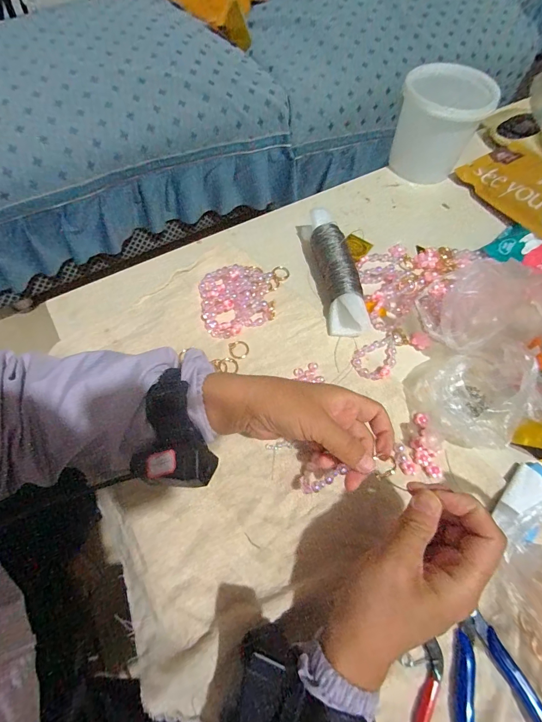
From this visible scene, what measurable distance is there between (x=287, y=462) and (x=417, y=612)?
16.2cm

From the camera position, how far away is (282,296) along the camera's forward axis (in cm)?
43.7

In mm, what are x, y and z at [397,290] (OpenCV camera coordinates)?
(162, -90, 433)

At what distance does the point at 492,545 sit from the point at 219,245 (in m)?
0.43

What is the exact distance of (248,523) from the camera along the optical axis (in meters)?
0.31

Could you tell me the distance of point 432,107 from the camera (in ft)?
1.59

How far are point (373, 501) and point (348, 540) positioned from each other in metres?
0.04

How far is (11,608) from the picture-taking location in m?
0.21

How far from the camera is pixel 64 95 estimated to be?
72.8 centimetres

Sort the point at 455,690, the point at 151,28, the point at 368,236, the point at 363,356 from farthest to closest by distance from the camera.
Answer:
1. the point at 151,28
2. the point at 368,236
3. the point at 363,356
4. the point at 455,690

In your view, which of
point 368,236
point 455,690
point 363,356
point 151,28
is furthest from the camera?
point 151,28

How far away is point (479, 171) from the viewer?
0.55 m

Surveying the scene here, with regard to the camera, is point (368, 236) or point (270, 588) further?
point (368, 236)

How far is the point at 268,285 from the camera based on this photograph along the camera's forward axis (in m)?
0.44

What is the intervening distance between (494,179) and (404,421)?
0.44 metres

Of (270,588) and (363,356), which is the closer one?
(270,588)

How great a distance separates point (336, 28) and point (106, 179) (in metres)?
0.76

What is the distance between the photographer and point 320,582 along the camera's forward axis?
0.29 m

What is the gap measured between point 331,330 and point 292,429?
175 millimetres

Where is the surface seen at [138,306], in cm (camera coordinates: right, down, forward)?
(-16.3, -6.6, 41.9)

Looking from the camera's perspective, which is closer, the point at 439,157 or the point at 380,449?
the point at 380,449

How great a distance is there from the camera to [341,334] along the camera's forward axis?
0.40 metres

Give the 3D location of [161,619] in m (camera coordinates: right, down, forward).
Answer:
(-0.091, 0.215, 0.277)
